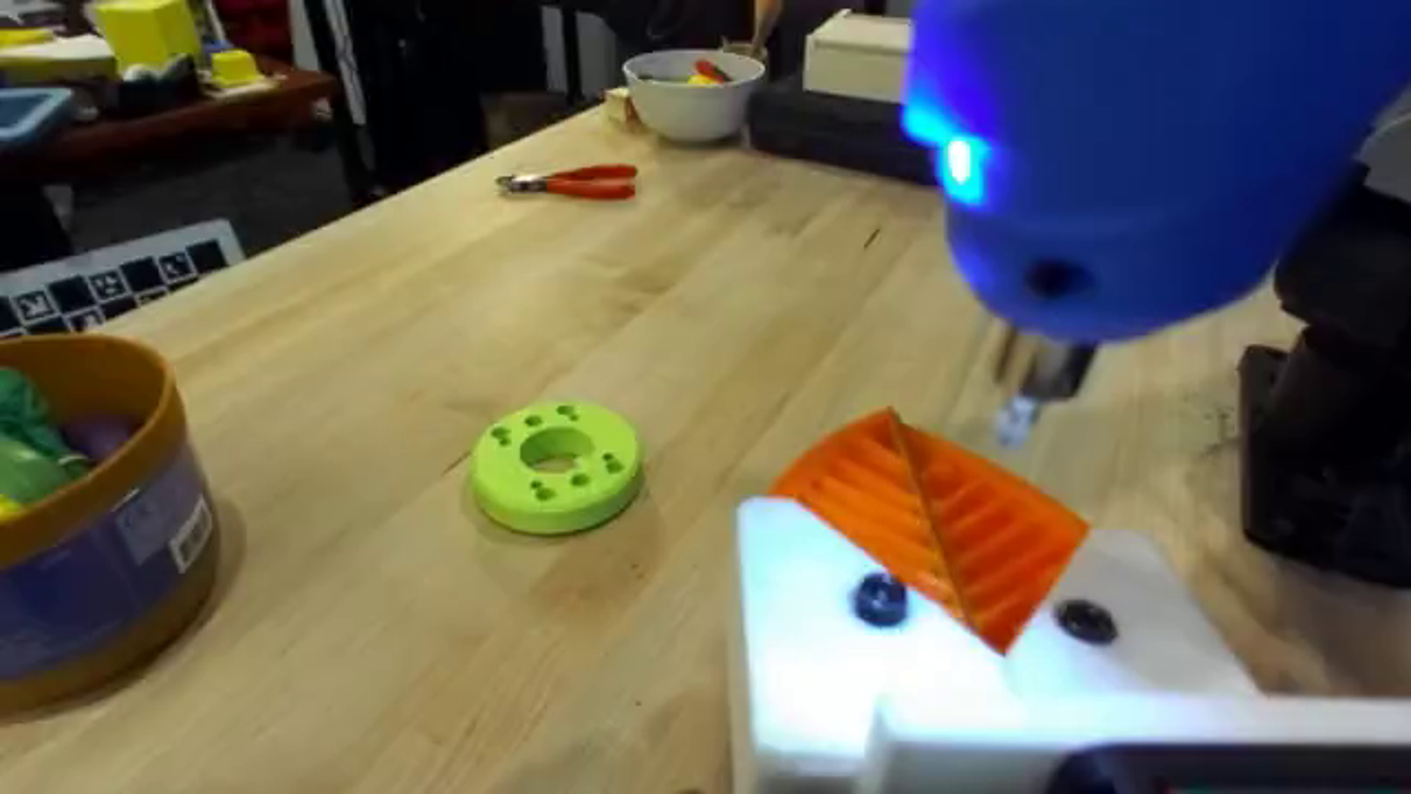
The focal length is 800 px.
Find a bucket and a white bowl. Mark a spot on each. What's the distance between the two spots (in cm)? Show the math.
Bucket: at (78, 530), depth ≈ 28.5 cm
White bowl: at (695, 95), depth ≈ 81.1 cm
Gap across the image ≈ 41.7 cm
Depth gap = 81.1 − 28.5 = 52.6 cm
Distance = √(gap across the image² + depth gap²) = √(41.7² + 52.6²) = 67.1 cm
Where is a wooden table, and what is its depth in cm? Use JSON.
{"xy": [728, 312], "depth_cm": 58.0}
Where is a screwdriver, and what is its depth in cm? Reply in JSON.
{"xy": [1125, 155], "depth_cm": 6.8}
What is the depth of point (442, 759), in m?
0.30
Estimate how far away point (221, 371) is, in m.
0.52
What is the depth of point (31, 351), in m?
0.36
